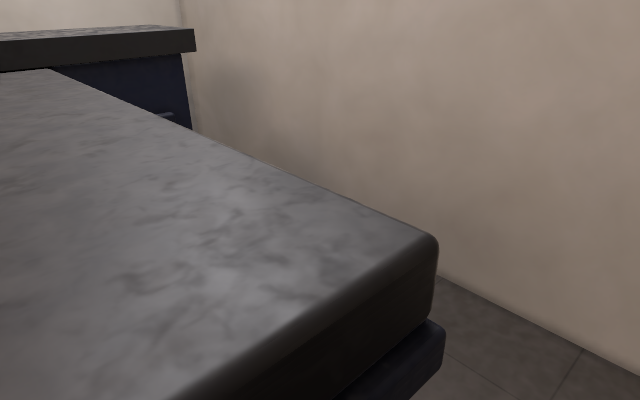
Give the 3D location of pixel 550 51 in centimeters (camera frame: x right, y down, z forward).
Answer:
(61.8, -39.8, 110.9)

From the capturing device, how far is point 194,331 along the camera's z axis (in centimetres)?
23.8

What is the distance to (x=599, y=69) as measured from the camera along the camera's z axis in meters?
1.04

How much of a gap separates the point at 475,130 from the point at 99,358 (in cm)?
131.3

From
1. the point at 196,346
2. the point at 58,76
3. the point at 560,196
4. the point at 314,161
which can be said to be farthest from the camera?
the point at 314,161

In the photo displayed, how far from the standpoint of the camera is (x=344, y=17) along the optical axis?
5.194ft

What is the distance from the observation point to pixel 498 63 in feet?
4.00

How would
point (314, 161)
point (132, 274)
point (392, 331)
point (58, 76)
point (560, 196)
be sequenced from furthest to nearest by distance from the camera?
point (314, 161), point (560, 196), point (58, 76), point (392, 331), point (132, 274)

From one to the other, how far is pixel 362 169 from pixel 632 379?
1.13 m

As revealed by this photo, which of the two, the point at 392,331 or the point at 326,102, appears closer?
the point at 392,331

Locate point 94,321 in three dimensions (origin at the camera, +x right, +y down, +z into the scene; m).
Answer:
(-0.134, 0.072, 0.246)

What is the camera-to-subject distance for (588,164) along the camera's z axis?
1.13 meters

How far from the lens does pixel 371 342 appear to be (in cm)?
30.1

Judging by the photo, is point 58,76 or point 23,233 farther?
point 58,76

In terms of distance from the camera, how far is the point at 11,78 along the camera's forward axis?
1001 millimetres

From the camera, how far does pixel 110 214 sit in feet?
1.21

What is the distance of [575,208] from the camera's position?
1187mm

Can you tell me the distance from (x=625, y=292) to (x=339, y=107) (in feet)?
3.85

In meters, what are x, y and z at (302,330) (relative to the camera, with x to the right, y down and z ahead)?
(-0.010, 0.077, 0.245)

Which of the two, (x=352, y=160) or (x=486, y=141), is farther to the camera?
(x=352, y=160)

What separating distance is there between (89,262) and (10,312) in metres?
0.06

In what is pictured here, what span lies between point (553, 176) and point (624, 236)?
23.6 centimetres

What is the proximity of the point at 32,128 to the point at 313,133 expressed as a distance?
139.0cm
